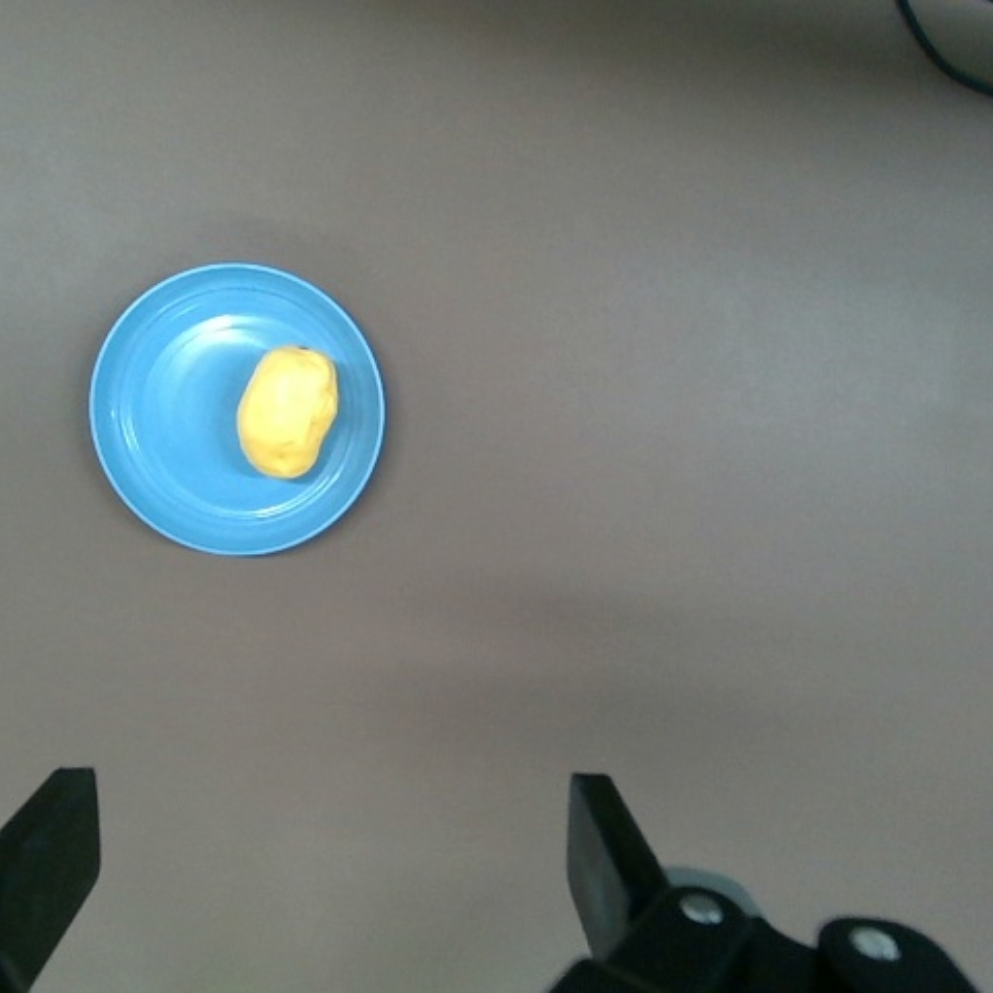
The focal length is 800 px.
**Seen from the wrist camera, should the robot steer its gripper left or right to retreat from the potato?**
right

**Say someone nudges the blue plate at pixel 178,356 straight toward the middle of the picture. Would it slide left or right?**
right

